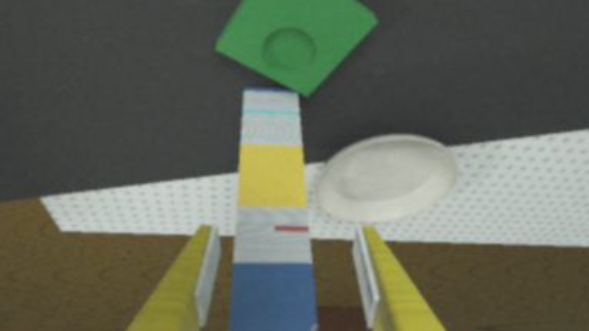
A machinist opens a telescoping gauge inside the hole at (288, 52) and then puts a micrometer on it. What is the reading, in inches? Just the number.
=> 1.3
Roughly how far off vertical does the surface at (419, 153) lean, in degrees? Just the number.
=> 89
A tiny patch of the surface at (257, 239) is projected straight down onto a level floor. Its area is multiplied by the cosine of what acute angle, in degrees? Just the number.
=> 90
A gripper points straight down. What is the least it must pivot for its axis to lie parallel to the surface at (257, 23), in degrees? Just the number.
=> 90
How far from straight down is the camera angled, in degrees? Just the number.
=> 52
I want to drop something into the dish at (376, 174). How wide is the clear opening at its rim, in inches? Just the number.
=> 4.7
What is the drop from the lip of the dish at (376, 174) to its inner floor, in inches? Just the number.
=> 0.6
